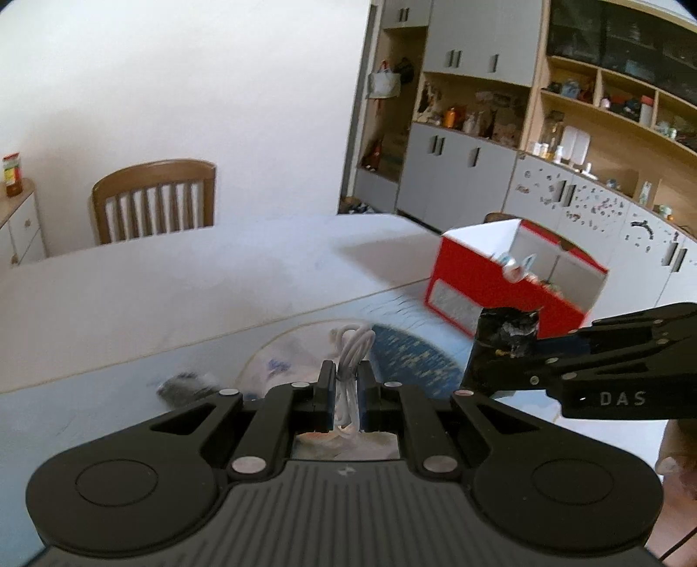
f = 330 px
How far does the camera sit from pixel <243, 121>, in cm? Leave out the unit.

104.3

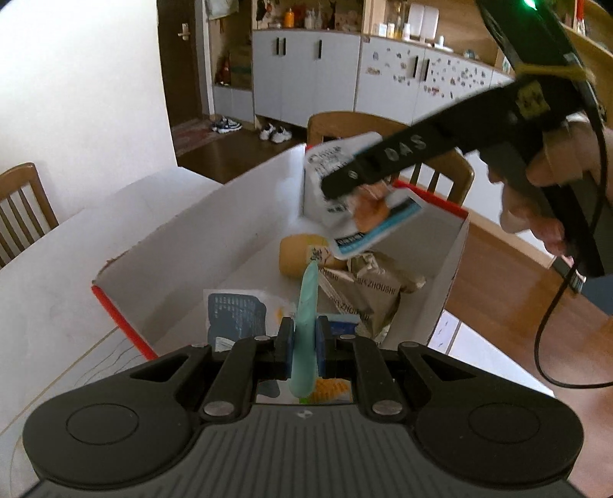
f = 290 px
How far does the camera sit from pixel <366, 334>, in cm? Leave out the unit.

26.4

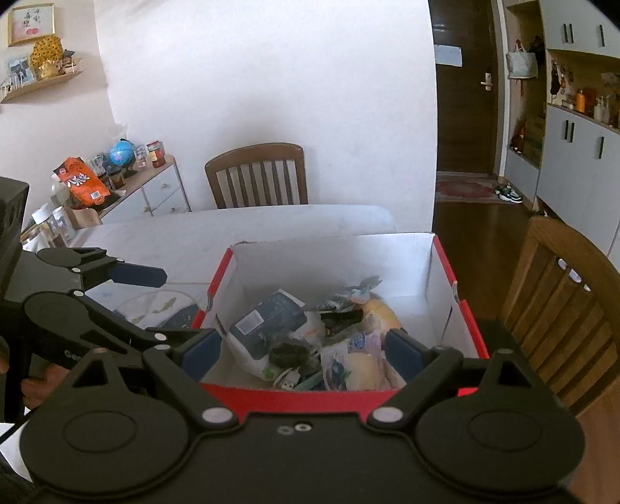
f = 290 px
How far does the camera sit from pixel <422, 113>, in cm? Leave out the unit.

104.4

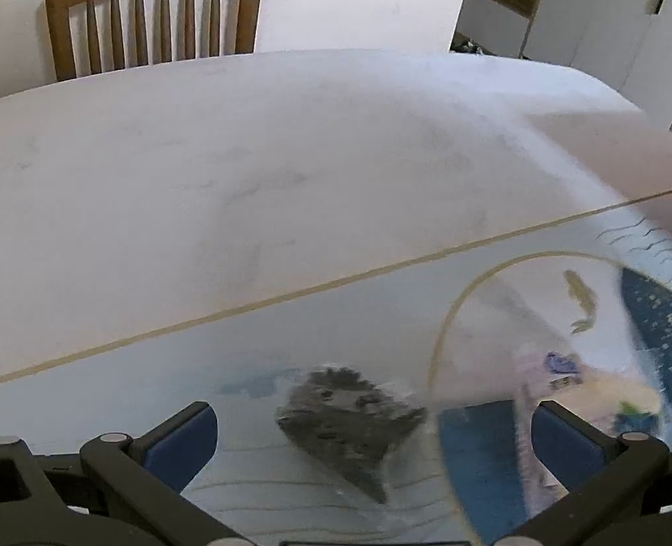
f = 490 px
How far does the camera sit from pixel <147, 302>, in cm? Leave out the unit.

22.7

